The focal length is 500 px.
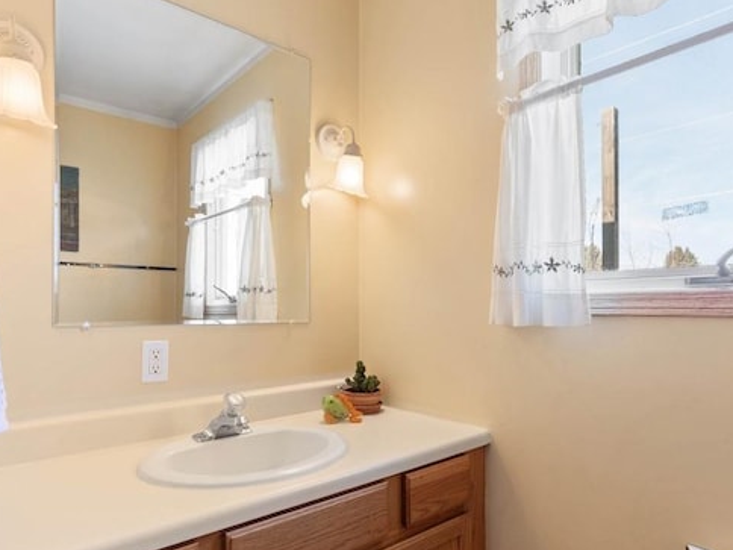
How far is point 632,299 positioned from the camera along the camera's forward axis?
1128 millimetres

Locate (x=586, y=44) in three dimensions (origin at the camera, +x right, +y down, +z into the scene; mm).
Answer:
(593, -614, 1349)

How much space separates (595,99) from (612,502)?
102 centimetres

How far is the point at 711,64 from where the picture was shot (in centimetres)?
110

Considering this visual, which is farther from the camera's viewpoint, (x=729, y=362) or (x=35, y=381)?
(x=35, y=381)

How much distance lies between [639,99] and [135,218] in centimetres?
137

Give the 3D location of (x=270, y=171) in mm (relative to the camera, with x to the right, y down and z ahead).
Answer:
(-318, -342, 1747)

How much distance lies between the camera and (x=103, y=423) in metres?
1.31

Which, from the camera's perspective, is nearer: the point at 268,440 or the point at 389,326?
the point at 268,440

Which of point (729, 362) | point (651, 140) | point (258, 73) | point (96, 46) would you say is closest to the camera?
point (729, 362)

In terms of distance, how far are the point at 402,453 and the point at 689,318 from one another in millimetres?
724

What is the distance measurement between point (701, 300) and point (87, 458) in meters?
1.45

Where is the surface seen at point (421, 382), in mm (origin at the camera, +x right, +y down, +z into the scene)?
(186, 358, 1643)

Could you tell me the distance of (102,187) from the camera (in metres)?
1.42

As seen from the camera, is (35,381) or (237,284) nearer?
(35,381)

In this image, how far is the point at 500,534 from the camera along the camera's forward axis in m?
1.39

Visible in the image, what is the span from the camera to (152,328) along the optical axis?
1474mm

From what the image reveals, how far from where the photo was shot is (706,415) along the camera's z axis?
1.00 m

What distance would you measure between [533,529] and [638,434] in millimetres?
418

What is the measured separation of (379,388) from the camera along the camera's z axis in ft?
5.67

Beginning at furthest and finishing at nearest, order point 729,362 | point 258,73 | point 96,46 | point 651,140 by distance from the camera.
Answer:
1. point 258,73
2. point 96,46
3. point 651,140
4. point 729,362

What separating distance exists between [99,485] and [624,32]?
161cm

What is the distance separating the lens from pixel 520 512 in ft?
4.40
